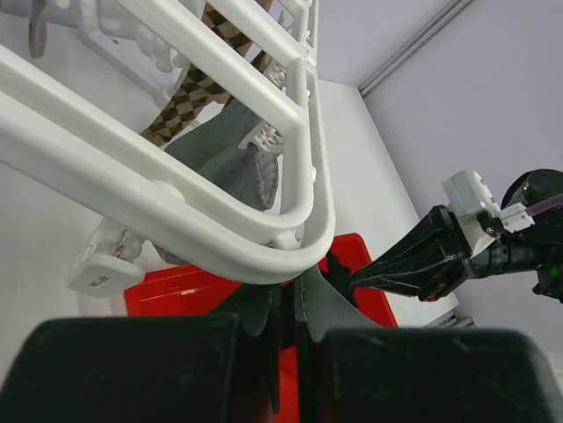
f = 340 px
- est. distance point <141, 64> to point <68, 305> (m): 0.421
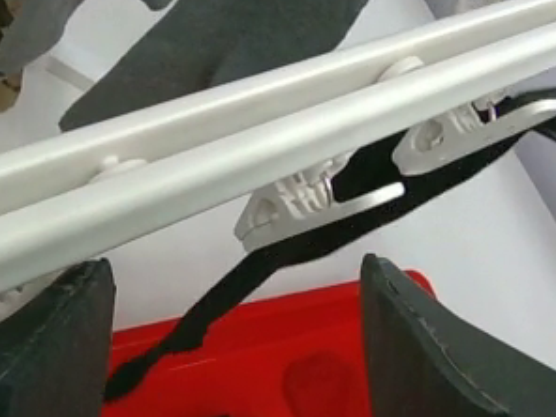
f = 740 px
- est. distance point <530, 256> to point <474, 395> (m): 0.888
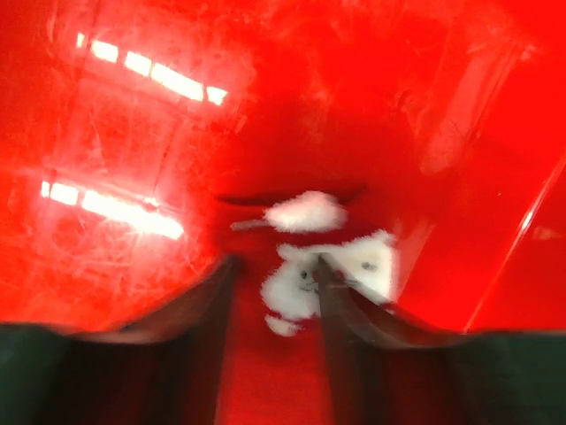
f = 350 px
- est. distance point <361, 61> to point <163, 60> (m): 0.078
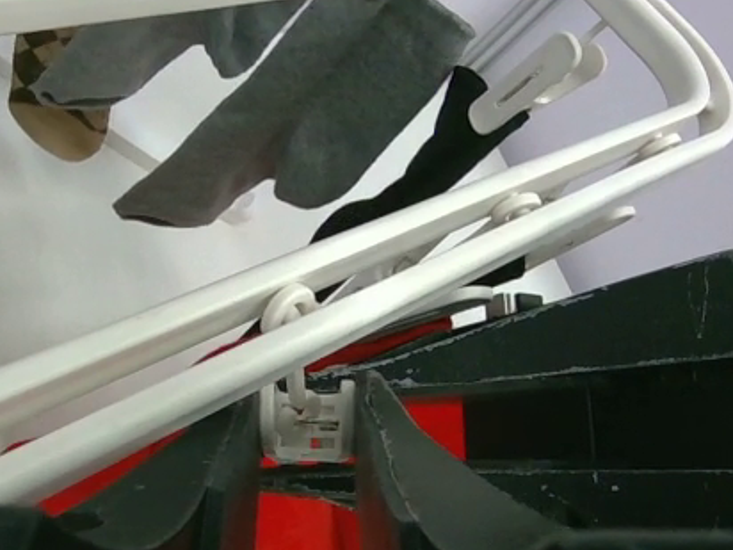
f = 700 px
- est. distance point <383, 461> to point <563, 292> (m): 0.931
